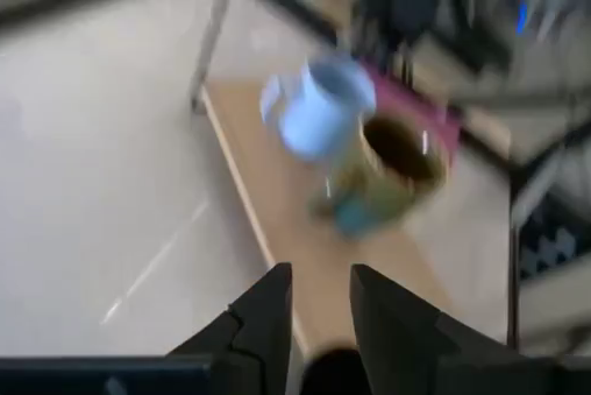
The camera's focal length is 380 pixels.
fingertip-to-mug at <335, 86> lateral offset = right by 0.041m
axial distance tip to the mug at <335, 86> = 0.346m
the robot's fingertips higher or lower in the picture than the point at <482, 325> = higher
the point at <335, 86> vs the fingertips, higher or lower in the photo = higher
